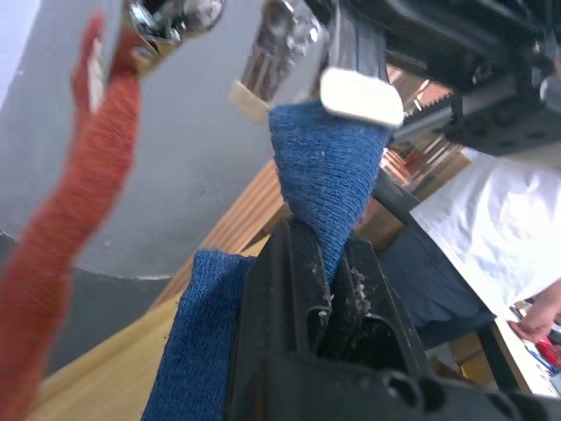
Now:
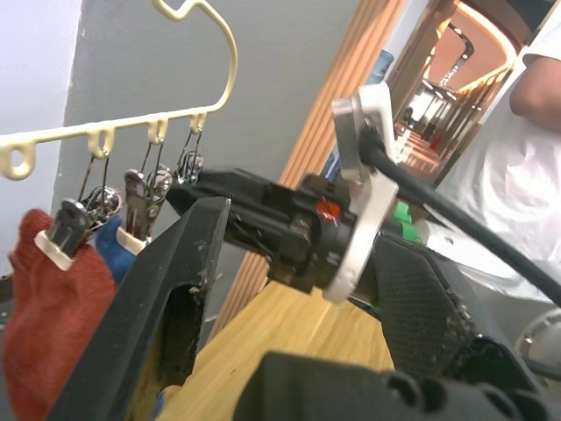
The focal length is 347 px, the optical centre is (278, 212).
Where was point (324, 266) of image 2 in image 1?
moved
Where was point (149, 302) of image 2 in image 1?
on the gripper
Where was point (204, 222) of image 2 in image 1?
on the gripper
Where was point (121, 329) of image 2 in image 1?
on the gripper
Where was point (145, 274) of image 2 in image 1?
on the gripper
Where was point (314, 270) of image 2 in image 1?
moved
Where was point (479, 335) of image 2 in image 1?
on the gripper
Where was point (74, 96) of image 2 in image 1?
out of view
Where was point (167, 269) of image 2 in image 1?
on the gripper
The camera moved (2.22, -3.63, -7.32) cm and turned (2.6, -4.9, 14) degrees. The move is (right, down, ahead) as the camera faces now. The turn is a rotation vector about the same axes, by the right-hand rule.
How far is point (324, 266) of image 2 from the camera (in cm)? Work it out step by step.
Same point in image 1: it moved, so can't triangulate
Depth ≈ 15.5 cm
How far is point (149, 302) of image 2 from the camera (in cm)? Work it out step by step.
Same point in image 1: it moves with the camera, so can't triangulate
Depth ≈ 6.0 cm
